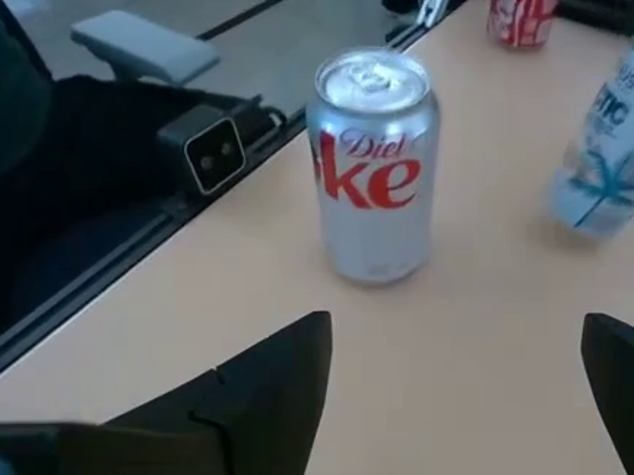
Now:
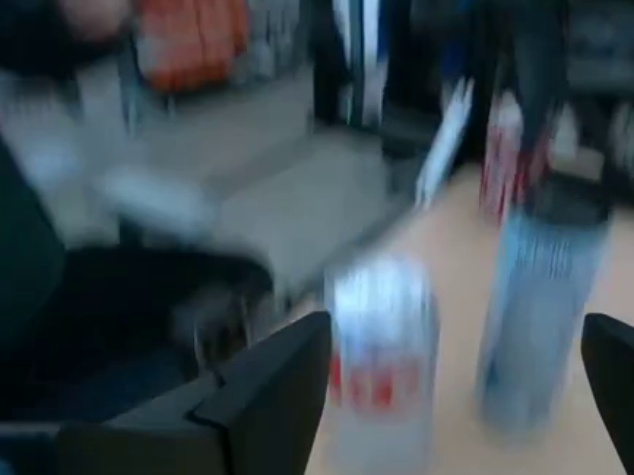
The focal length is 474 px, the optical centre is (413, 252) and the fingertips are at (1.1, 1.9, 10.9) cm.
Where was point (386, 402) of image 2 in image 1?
[384, 199]
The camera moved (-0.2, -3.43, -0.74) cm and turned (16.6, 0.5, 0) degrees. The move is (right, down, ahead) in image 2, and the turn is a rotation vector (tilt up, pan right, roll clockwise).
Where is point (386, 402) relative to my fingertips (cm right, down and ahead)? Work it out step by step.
Match in image 1: (384, 199)
Lens distortion: small
With the camera's turn undone = (384, 199) rotated by (-16.6, -0.5, 0) degrees = (380, 337)
Parallax in y = 337 - 402 = -65 px
Pixels from centre = 337 - 252 = 85 px
Depth = (focal length × move down - pixels from centre × move ahead) / parallax = (474 × (-3.43) - 85 × (-0.74)) / (-65) = (-1625.82 - (-62.9)) / (-65) = -1562.92 / (-65) = 24.0 cm
Right of the camera = (x - centre x) × depth / focal length = (386 - 413) × 24.0 / 474 = -1.4 cm
Down from the camera = (y - centre y) × depth / focal length = (402 - 252) × 24.0 / 474 = 7.6 cm
Offset = (right, down, depth) - fingertips = (-1.4, 7.6, 24.0) - (1.1, 1.9, 10.9) = (-2.5, 5.7, 13.1) cm
Between the fingers? no
